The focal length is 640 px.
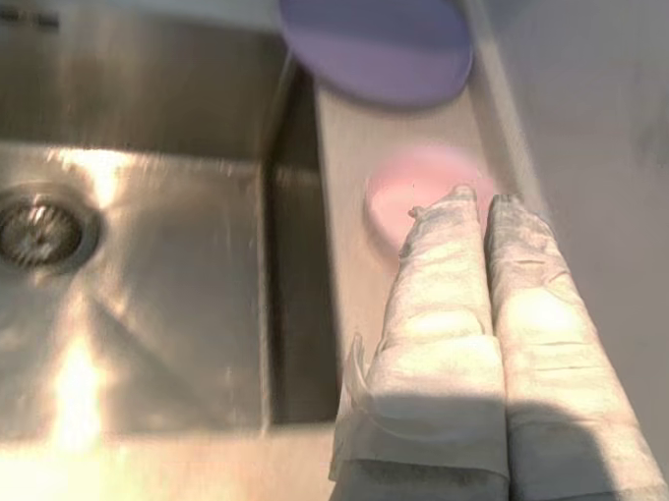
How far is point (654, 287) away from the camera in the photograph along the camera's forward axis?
17.14 inches

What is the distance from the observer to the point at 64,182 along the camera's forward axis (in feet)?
2.472

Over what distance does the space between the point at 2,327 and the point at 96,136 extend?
23.1cm

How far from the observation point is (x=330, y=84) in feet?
1.935

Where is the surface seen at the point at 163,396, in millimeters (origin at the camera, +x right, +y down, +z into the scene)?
(-168, 146, 661)

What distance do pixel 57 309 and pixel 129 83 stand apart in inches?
9.64

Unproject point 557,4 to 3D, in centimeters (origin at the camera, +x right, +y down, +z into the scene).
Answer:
(20.4, -22.5, 55.2)

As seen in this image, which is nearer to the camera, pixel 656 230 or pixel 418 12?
pixel 656 230

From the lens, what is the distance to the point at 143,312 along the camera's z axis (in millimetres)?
700

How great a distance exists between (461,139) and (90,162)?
435 millimetres

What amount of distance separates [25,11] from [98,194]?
0.213 meters

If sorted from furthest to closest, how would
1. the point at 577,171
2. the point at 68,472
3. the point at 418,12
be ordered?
the point at 418,12 > the point at 577,171 > the point at 68,472

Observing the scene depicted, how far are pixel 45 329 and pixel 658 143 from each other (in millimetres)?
592

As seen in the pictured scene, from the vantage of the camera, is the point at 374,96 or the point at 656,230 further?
the point at 374,96

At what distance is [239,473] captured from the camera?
40.7 cm

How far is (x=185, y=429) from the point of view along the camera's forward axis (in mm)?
650

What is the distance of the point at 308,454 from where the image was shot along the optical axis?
422 millimetres

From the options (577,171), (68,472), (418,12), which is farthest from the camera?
(418,12)

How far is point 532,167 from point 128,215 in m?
0.454

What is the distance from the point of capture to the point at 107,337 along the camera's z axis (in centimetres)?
67.9

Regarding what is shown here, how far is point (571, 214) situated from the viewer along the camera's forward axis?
525mm

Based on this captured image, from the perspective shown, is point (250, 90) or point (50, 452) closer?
point (50, 452)

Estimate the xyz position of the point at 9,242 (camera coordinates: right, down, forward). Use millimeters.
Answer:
(-335, -9, 705)
